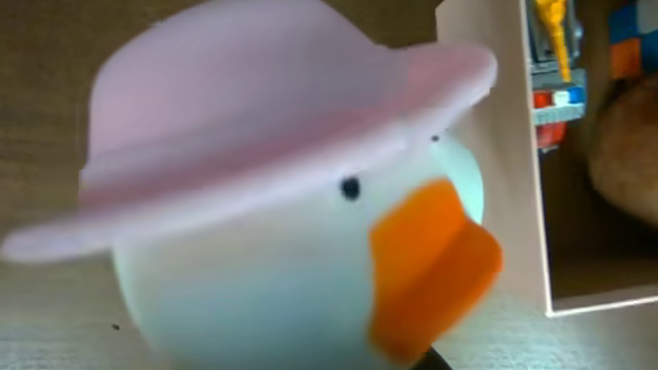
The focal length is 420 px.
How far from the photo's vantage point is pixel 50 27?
0.889 feet

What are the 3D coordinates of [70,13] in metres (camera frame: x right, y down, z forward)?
(-0.173, -0.114, 0.272)

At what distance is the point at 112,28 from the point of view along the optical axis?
0.903ft

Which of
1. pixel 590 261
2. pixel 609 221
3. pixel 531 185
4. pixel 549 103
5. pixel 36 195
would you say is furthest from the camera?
pixel 609 221

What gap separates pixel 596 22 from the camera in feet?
1.013

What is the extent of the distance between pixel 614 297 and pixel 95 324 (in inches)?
12.56

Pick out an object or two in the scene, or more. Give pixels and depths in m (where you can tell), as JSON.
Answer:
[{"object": "container", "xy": [515, 136], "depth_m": 0.213}, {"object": "white toy duck", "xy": [288, 215]}]

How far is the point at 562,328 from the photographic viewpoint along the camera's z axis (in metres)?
0.323

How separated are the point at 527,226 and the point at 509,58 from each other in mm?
87

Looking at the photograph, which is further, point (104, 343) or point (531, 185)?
point (104, 343)

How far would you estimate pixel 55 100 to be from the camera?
27.4 cm

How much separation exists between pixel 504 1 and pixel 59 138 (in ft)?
0.931

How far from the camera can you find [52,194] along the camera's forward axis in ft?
0.905

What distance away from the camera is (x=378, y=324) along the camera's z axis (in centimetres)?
7.2

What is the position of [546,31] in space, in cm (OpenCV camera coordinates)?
(12.0, -8.5, 22.8)

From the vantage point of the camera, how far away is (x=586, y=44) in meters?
0.309

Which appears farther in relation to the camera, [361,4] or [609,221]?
[609,221]

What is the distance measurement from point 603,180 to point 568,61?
0.098m
